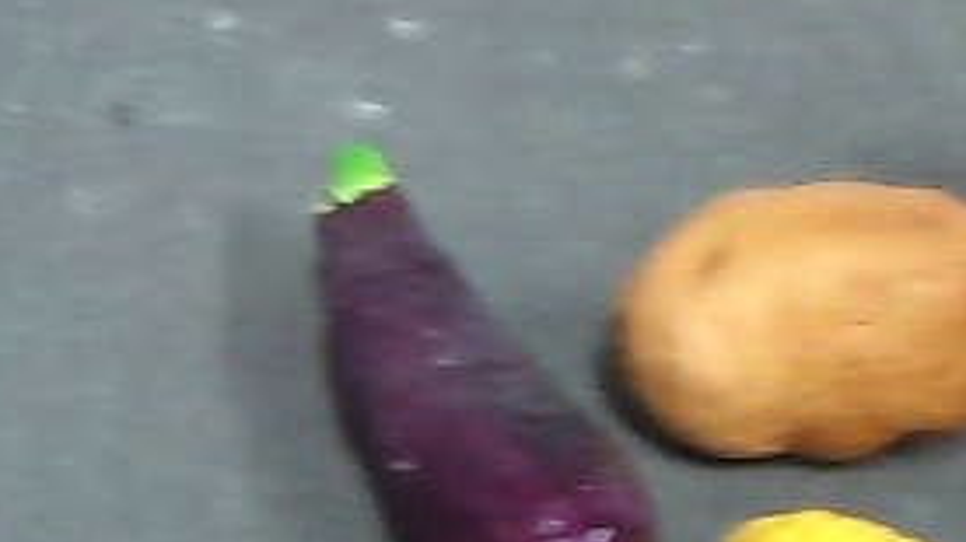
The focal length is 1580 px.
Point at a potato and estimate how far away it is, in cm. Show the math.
Location: (817, 319)
Edge pixels: (836, 183), (836, 456)
Apparent size = 456 - 183 = 273 px
Actual size ≈ 6.0 cm
Distance from the camera = focal length × actual size / apparent size = 1580 × 6.0 / 273 = 34.7 cm
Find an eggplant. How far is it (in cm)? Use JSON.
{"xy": [512, 508], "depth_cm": 28.0}
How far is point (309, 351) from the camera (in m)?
0.383
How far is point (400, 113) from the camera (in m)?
0.501
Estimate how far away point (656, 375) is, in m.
0.344
